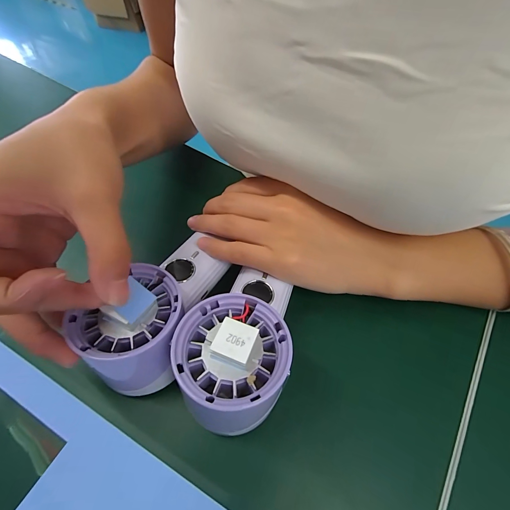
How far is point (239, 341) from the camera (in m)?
0.15
